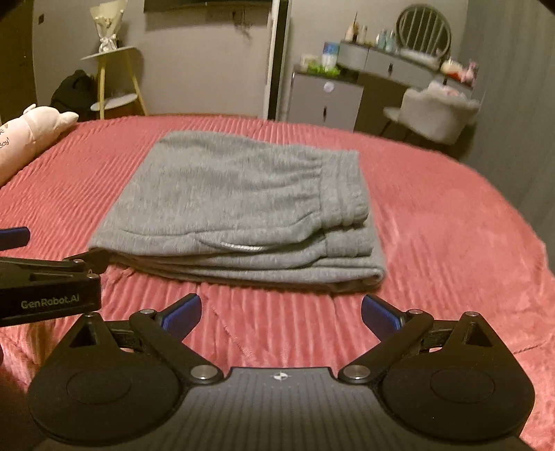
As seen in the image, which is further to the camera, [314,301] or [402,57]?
[402,57]

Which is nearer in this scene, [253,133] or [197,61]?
[253,133]

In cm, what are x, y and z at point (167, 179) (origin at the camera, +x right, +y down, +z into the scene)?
(-14.9, -7.4, 31.3)

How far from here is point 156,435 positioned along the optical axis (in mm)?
36

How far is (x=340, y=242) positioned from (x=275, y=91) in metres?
1.583

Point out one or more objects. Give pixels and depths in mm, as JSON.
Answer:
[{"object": "grey fleece pants", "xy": [239, 208], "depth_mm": 285}]

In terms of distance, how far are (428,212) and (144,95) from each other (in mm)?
2190

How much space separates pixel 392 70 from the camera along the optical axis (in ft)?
3.960

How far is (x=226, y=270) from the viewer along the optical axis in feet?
0.869

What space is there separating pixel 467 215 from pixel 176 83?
2077 millimetres

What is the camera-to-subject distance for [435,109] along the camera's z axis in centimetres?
111.5

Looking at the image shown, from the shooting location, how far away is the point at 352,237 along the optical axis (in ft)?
0.883

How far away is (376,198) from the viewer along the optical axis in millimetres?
427

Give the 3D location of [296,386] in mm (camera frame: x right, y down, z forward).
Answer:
(4, 35, 53)

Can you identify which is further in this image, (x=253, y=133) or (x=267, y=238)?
(x=253, y=133)

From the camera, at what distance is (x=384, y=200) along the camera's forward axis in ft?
1.403

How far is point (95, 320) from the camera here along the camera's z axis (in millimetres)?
71

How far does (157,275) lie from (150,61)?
2070 millimetres
